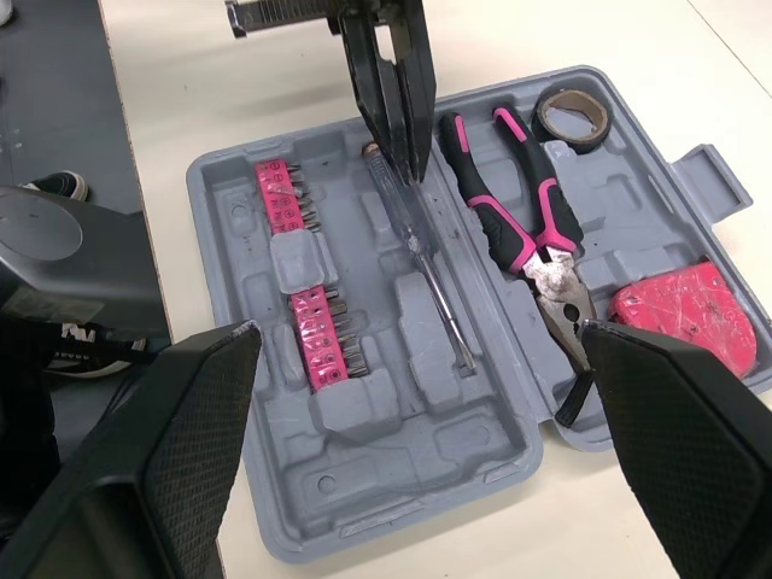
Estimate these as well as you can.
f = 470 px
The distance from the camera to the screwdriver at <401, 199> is 9.6 inches.
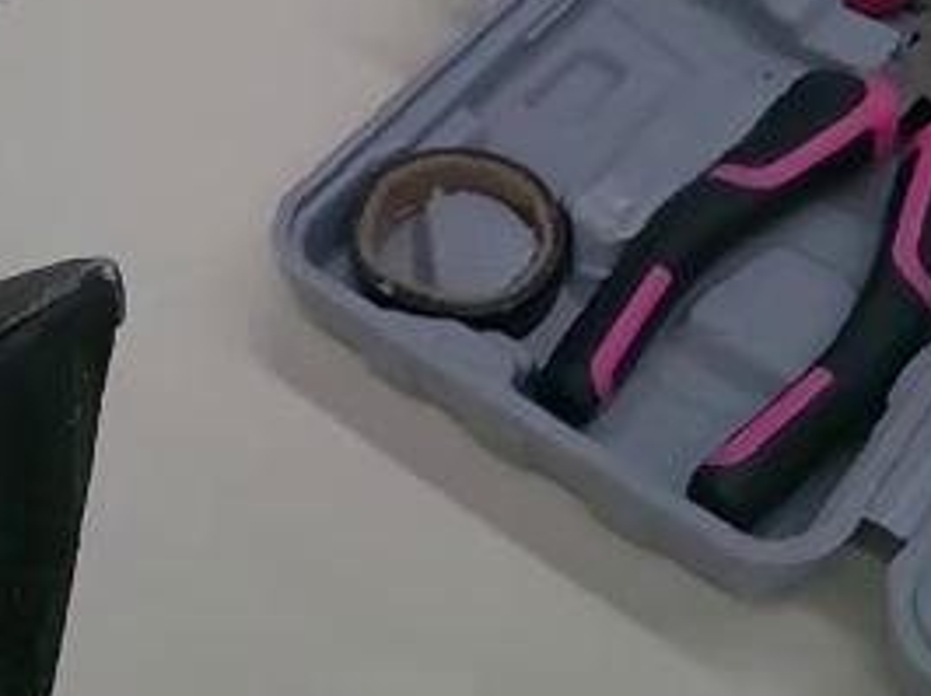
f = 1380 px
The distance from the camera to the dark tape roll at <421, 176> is 10.7 inches.
